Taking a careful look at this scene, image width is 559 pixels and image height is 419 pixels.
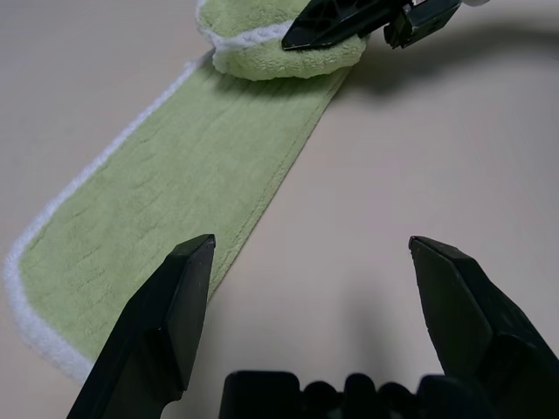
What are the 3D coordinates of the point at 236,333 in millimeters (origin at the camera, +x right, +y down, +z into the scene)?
(-22, 61, 173)

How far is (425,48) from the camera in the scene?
30.0 cm

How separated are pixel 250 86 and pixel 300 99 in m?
0.043

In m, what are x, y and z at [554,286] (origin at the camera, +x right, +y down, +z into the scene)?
(0.137, 0.037, 0.170)

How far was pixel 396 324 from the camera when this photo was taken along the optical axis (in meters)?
0.168

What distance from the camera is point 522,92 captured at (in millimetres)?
254

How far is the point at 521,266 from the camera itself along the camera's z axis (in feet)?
0.582

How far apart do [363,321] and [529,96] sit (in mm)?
216

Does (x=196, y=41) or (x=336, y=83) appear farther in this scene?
(x=196, y=41)

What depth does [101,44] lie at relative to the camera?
0.361 metres

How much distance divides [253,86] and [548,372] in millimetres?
256

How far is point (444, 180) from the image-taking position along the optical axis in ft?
0.706

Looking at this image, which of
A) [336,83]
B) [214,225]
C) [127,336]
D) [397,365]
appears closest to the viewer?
[127,336]

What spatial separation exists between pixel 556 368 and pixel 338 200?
0.156 metres

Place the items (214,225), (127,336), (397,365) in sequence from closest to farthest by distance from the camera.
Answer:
(127,336)
(397,365)
(214,225)

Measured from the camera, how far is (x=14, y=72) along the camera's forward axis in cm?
34.4

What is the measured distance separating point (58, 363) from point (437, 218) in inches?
8.52

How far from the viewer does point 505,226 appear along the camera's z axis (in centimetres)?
19.2

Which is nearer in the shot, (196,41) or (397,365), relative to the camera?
(397,365)

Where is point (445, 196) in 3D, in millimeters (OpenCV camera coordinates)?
(101, -9, 208)

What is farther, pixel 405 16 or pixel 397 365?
pixel 405 16

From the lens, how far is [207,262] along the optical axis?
0.371 feet

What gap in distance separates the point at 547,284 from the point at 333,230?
111 millimetres
